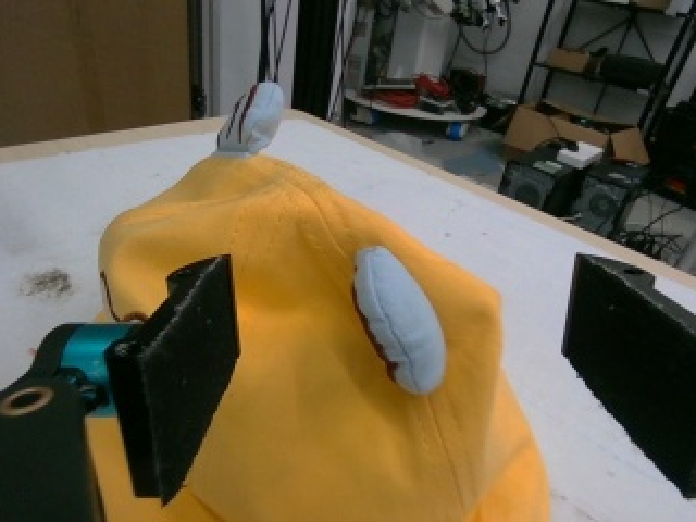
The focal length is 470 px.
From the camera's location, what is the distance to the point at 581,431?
8.51 inches

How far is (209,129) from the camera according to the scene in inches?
19.46

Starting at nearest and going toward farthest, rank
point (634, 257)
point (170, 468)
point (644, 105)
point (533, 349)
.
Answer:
point (170, 468) < point (533, 349) < point (634, 257) < point (644, 105)

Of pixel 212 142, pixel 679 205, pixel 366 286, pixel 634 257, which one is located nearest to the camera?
pixel 366 286

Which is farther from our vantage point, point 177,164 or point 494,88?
point 494,88

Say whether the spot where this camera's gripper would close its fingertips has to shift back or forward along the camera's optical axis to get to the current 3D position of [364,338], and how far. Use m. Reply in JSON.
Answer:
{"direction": "forward", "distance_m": 0.033}

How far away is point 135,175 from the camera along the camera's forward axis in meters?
0.382

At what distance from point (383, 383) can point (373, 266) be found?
0.131 ft

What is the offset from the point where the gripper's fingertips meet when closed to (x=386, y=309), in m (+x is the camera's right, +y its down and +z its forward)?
(0.000, 0.006, 0.008)

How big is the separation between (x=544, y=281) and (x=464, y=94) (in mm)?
2707

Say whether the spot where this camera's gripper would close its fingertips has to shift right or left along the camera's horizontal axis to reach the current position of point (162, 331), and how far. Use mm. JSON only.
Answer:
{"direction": "left", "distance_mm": 37}

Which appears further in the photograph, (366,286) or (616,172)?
(616,172)

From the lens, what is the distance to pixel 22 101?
4.518ft

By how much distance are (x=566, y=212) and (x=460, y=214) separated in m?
1.319

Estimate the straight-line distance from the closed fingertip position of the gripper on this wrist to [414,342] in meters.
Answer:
0.018

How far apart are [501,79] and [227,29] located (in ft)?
6.615

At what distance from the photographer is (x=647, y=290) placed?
80mm

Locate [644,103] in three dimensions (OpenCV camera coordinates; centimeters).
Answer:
(165.0, -87.6, 258.8)

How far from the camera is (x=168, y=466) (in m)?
0.066

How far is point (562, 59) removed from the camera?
8.579 feet

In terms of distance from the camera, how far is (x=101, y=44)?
145.2 centimetres

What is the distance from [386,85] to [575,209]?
1.532 metres

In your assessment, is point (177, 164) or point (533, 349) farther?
point (177, 164)

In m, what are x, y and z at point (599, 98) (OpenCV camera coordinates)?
(1.485, -0.958, 2.758)

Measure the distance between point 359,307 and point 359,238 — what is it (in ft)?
0.077

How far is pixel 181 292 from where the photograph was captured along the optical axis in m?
0.080

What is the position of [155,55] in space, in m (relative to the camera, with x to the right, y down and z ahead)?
(-0.642, -0.687, 1.577)
